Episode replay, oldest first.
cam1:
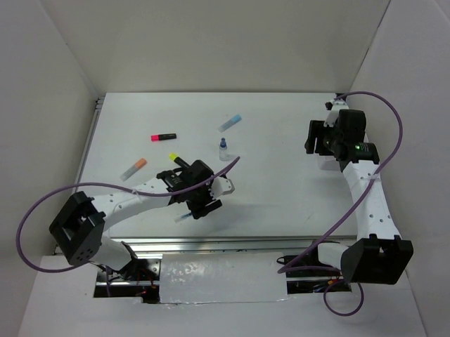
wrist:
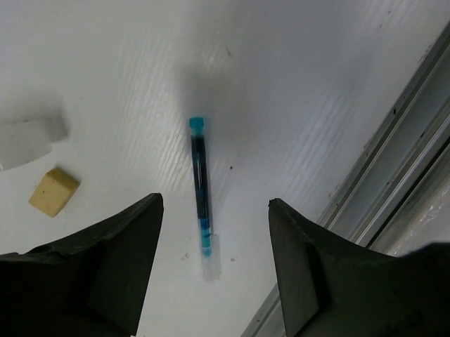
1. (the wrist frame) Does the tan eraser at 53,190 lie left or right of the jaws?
left
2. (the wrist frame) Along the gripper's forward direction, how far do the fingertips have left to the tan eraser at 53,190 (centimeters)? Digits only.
3.3
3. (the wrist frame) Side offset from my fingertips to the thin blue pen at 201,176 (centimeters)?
left by 1.1
